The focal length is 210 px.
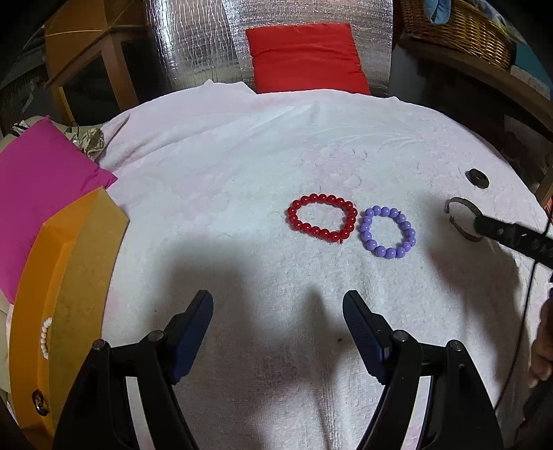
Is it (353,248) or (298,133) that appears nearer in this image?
(353,248)

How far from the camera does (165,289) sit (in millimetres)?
168

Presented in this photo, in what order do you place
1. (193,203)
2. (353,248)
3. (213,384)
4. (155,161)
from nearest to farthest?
(213,384) < (353,248) < (193,203) < (155,161)

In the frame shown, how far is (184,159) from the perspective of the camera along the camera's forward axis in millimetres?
315

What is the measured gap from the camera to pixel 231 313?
152mm

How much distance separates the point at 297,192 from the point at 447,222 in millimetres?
174

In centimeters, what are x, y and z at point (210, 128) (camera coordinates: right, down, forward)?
(-13.6, -22.9, 38.7)

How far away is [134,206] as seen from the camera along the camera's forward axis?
0.821 ft

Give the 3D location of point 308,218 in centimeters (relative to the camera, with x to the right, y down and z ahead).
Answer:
(3.1, -1.9, 20.0)

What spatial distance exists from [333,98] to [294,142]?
0.275 meters

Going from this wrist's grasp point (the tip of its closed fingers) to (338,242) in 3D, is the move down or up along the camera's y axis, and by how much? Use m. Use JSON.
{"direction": "up", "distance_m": 0.031}

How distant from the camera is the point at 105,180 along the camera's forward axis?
329 millimetres

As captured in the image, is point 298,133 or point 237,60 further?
point 237,60

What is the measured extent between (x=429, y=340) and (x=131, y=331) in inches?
9.70

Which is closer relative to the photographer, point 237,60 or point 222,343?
point 222,343

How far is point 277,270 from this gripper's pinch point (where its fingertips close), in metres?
0.042

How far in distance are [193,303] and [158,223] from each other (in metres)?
0.165

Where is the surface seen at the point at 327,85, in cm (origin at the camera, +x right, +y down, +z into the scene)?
(16.6, -48.9, 54.0)

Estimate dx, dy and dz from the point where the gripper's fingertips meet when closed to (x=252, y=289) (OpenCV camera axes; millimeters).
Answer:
(-18, 6, 33)

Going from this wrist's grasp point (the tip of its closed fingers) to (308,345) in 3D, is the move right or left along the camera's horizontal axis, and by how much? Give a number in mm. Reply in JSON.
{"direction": "right", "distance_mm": 22}

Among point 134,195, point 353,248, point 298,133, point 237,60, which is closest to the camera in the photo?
point 353,248

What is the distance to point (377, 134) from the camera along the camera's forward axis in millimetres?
297

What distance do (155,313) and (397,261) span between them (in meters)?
0.214

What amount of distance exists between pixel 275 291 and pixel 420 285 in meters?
0.121

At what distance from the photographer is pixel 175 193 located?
0.254m

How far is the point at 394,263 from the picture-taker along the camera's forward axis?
159mm

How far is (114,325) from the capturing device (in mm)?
147
